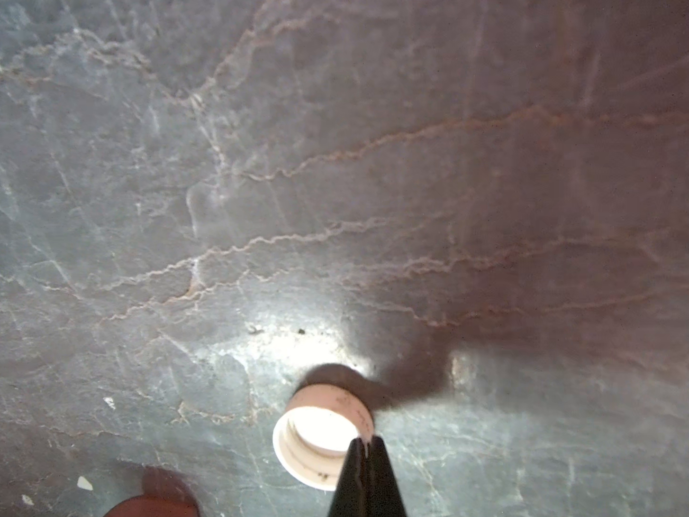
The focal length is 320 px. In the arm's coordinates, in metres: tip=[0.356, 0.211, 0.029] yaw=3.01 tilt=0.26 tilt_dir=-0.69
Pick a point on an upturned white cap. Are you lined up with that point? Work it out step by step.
Upturned white cap: at (306, 443)
Where the gripper would land: (367, 424)
Error right in the picture ≈ -0.021 m
Error up in the picture ≈ -0.009 m
Picture right, in the arm's axes = (cos(yaw), sin(yaw)) = (cos(3.01), sin(3.01)) = (-0.991, 0.131)
Picture up, in the arm's axes = (-sin(yaw), cos(yaw)) = (-0.131, -0.991)
Move = error right · picture right + error up · picture up = -0.021 · (-0.991, 0.131) + (-0.009) · (-0.131, -0.991) = (0.022, 0.006) m
New position = tip + move = (0.356, 0.211) + (0.022, 0.006) = (0.378, 0.217) m
Distance to move = √(0.022² + 0.006²) = 0.023 m
Lined up (within 0.02 m)? 0.023 ≥ 0.02, so no
